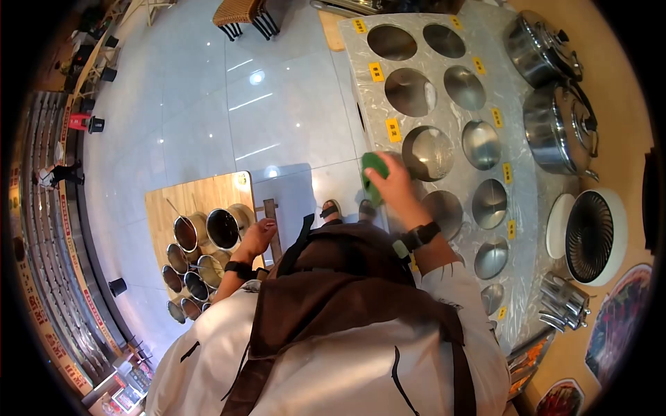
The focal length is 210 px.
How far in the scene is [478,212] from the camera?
2.188 feet

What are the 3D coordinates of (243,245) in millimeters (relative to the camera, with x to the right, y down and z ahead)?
(-204, 100, 440)

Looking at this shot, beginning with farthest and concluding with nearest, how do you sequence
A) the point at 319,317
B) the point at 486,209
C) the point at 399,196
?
1. the point at 486,209
2. the point at 399,196
3. the point at 319,317

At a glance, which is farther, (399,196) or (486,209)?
(486,209)

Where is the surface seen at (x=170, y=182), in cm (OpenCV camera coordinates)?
(-144.6, -16.7, 147.1)

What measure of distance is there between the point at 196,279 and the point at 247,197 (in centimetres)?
48.6

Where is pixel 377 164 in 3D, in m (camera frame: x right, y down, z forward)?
(0.088, -0.077, 0.435)

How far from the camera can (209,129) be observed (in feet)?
4.365

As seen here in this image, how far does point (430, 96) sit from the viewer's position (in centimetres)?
59.1

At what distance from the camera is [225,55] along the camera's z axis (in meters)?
1.321

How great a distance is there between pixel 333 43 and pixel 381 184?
643mm

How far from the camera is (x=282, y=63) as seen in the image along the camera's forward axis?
1.315 m

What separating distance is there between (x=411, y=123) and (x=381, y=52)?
319mm

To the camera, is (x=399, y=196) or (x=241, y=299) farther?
(x=399, y=196)

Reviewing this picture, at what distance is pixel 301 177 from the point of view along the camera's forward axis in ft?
4.326

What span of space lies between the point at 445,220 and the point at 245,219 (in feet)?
2.456

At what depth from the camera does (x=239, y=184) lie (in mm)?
797

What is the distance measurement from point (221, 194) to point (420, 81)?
877mm

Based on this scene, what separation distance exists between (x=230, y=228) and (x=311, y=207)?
59.4 centimetres

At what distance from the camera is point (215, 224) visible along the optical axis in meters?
0.754

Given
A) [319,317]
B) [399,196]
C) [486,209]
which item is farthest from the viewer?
[486,209]

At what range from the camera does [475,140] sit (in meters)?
0.589
